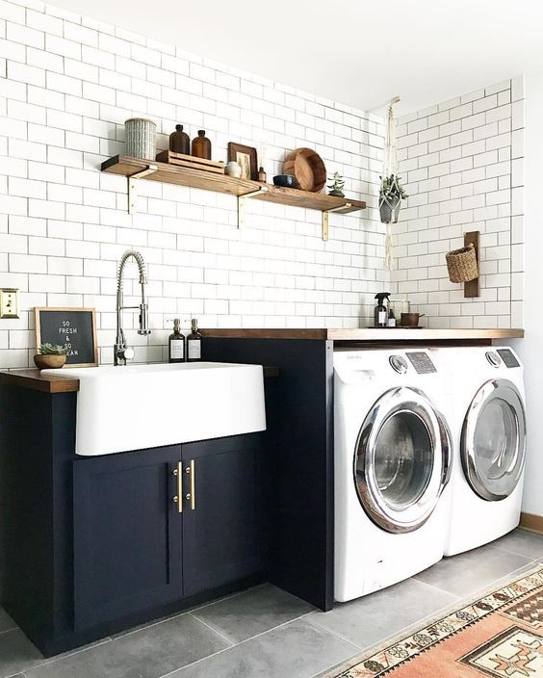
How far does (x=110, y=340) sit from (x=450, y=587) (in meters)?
1.95

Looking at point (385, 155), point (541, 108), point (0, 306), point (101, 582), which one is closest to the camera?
point (101, 582)

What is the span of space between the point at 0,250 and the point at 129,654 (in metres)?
1.73

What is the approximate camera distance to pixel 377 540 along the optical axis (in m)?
2.64

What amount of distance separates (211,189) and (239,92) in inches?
25.1

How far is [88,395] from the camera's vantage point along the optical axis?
2178mm

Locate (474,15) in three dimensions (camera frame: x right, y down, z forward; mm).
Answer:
(966, -1540, 2980)

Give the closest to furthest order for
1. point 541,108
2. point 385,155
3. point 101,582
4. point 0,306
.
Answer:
1. point 101,582
2. point 0,306
3. point 541,108
4. point 385,155

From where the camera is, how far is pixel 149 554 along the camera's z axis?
2391 millimetres

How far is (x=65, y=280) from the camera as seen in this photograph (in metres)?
2.92

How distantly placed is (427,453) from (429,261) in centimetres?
168

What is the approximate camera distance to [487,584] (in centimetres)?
283

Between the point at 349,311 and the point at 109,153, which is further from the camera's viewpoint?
the point at 349,311

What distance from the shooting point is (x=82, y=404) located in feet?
7.20

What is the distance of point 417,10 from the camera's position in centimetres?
293

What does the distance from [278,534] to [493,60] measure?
109 inches

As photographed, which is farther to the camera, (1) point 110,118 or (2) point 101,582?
(1) point 110,118

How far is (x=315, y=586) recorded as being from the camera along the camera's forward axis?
8.51 feet

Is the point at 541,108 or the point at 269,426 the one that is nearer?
the point at 269,426

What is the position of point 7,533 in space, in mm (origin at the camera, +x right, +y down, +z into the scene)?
(-1105, 811, 2613)

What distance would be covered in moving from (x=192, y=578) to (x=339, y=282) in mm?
2211

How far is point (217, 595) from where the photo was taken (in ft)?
8.78

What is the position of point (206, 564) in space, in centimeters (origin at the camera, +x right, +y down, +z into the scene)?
(-27, 92, 255)
